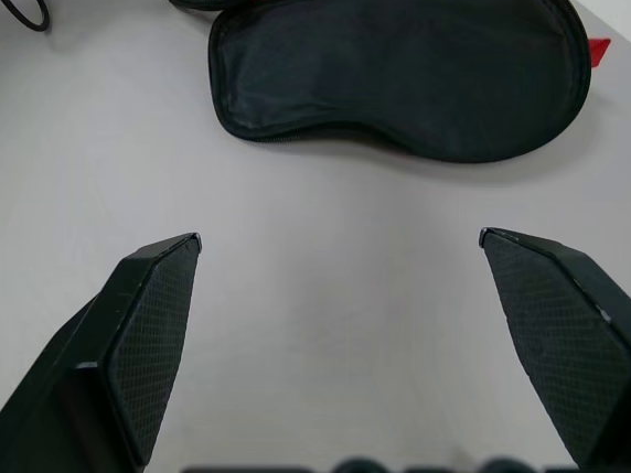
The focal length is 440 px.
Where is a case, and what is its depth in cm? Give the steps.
Pixel: (410, 54)
Edge pixels: (209, 57), (589, 57)
Size in the image = 589 − 209 = 380 px
Physical size ≈ 26.9 cm
Distance from the camera = focal length × physical size ÷ size in the image = 440 × 26.9 ÷ 380 = 31.1 cm
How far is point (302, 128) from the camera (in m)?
0.28
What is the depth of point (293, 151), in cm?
29.9
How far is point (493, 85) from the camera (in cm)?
30.1
